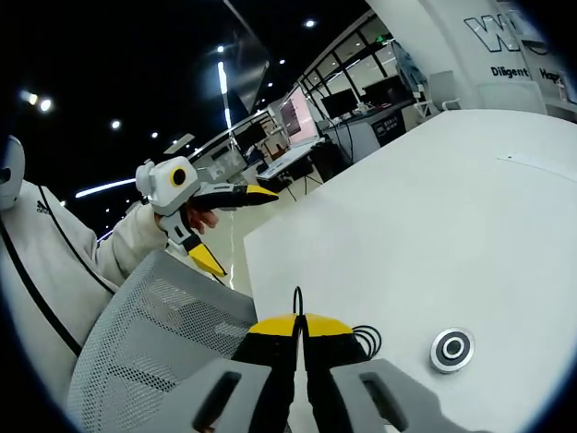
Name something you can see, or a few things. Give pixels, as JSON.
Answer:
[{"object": "mesh chair", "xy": [158, 338]}]

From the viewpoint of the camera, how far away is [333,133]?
2.35m

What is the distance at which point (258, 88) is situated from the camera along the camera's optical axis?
61.0 cm

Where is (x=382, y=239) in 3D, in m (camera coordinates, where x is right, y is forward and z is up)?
(0.143, 0.273, -0.035)

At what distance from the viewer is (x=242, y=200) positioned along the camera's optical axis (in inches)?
11.30

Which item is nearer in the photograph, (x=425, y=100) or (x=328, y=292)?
(x=328, y=292)

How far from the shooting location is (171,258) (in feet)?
0.89

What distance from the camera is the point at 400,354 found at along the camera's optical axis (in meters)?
0.12

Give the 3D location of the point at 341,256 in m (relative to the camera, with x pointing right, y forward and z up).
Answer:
(0.082, 0.295, -0.062)

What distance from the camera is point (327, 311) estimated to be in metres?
0.22

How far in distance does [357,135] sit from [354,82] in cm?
239.1

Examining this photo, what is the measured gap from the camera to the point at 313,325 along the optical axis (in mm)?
83

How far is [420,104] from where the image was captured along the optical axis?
163.0 centimetres

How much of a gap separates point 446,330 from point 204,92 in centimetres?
434.8

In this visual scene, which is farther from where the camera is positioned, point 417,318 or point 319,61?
point 319,61

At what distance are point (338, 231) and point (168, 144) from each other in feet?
17.08

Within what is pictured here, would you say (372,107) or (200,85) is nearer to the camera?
(372,107)
